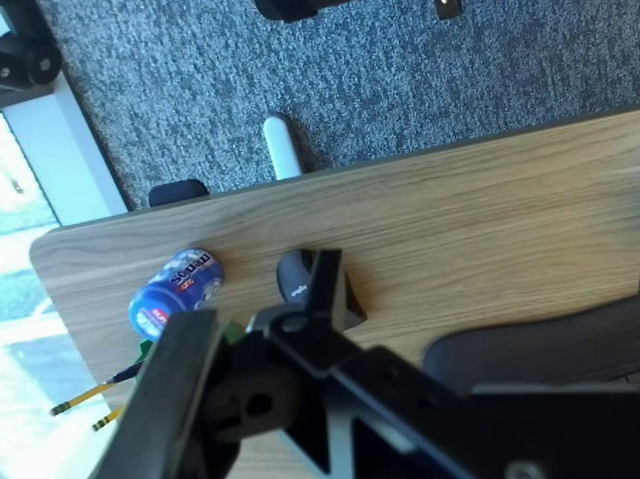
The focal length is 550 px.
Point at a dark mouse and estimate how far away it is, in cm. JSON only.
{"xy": [295, 264], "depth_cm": 55.5}
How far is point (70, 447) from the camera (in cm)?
186.5
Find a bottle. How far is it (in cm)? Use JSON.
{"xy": [183, 286], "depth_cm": 52.5}
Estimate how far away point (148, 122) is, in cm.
134.7
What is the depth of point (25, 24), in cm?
124.8
